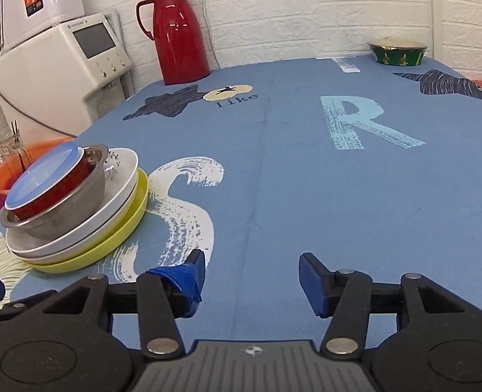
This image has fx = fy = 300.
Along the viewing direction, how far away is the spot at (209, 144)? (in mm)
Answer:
Approx. 411 mm
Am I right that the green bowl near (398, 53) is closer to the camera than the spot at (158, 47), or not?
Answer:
Yep
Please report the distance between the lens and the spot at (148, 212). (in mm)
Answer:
Approx. 308 mm
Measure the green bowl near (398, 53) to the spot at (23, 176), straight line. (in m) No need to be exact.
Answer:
Approx. 0.76 m
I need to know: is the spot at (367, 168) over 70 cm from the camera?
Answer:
Nope
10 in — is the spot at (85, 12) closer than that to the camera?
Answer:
Nope
